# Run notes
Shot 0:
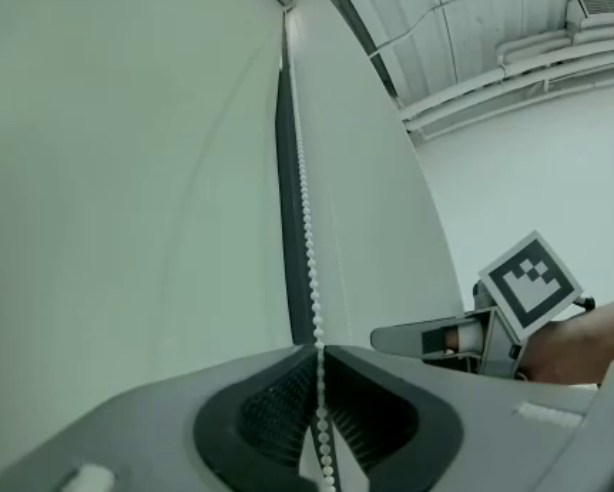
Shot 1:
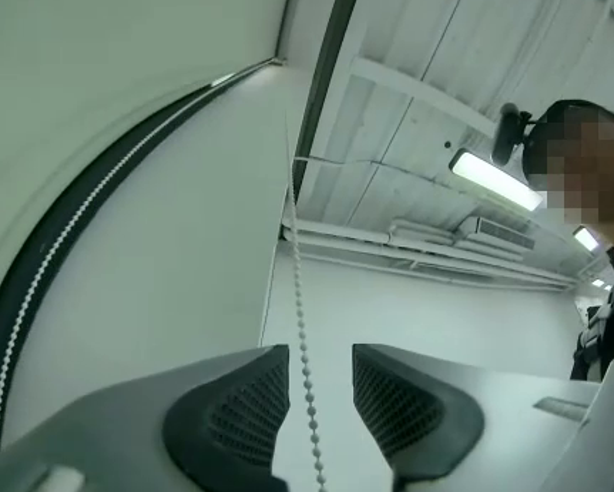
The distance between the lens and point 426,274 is 2.15 m.
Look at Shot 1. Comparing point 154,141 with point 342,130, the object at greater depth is point 342,130.
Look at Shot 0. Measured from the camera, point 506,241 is 1.24 m away.
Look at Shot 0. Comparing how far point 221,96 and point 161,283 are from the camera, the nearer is point 161,283.
